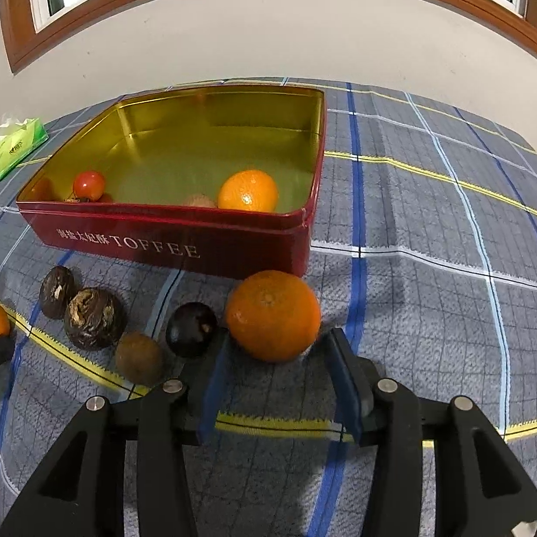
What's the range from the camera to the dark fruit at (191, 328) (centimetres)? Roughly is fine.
~11 centimetres

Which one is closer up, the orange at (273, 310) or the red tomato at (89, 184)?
the orange

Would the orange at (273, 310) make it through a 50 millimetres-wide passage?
yep

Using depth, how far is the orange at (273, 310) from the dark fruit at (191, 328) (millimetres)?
~38 millimetres

